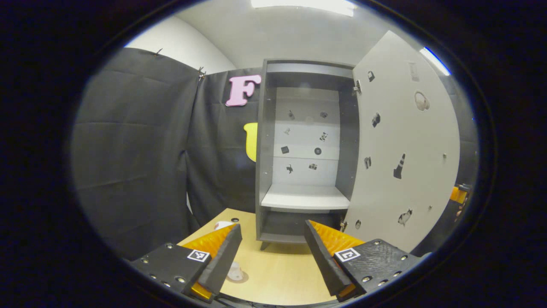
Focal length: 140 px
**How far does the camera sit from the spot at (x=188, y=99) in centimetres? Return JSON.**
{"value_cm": 97.4}

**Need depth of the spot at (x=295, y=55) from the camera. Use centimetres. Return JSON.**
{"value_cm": 172.7}

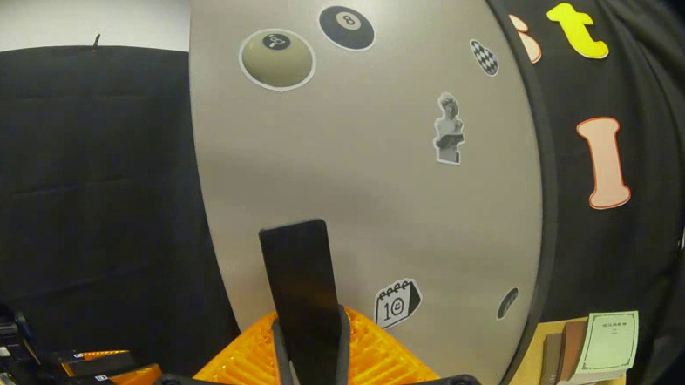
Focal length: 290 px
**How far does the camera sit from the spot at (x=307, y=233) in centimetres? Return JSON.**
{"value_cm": 12.3}

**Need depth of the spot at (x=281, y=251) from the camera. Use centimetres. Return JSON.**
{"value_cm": 11.7}

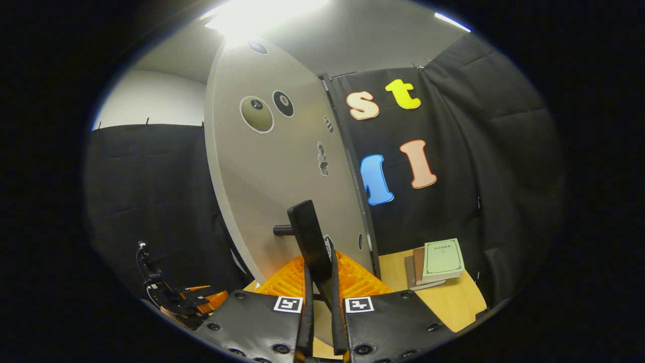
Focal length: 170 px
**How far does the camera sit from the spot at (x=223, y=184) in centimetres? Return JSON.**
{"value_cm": 9.4}

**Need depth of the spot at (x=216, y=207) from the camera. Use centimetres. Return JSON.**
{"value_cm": 78.8}

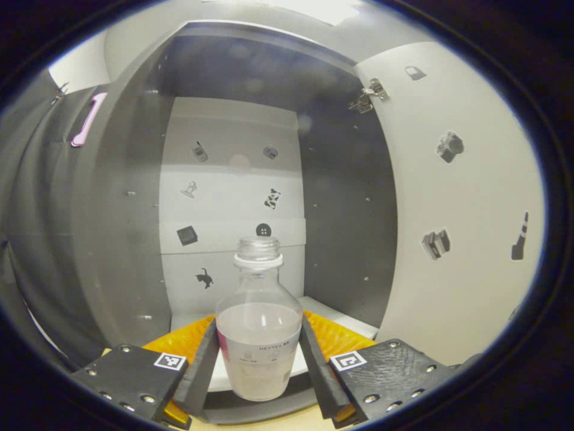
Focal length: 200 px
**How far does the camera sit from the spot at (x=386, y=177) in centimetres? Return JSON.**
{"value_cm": 30.4}

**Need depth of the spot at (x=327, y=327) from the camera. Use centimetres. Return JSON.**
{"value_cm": 10.5}

